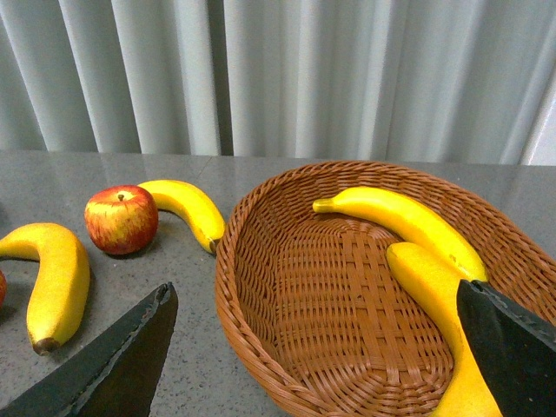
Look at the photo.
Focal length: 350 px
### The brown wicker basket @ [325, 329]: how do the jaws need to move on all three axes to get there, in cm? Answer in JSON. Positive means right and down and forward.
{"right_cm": 2.9, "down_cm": 14.9, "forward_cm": 11.6}

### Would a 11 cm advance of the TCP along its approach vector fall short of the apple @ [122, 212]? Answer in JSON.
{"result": true}

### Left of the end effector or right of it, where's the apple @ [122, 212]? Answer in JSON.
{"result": "left"}

